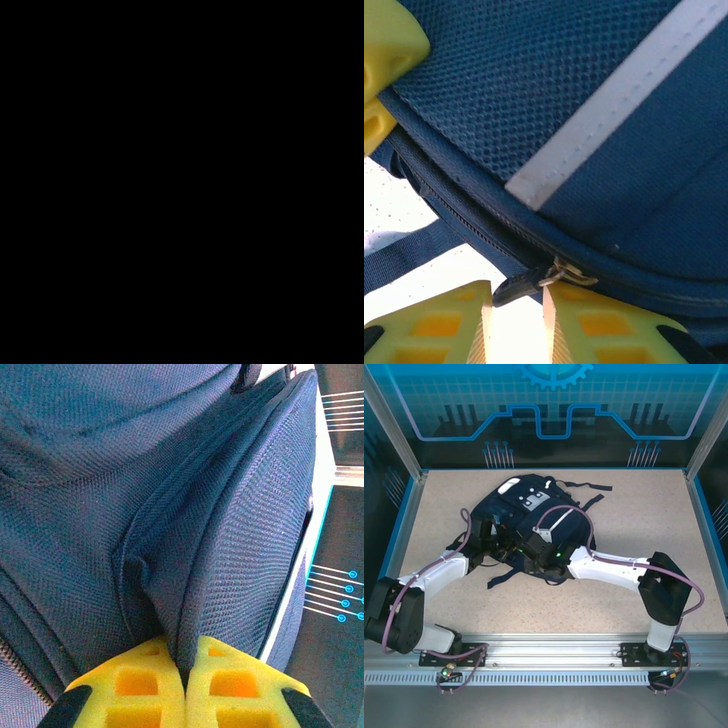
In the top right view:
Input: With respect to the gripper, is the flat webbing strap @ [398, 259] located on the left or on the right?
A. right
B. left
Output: B
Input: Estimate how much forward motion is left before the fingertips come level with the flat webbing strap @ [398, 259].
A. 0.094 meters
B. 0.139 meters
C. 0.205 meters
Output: A
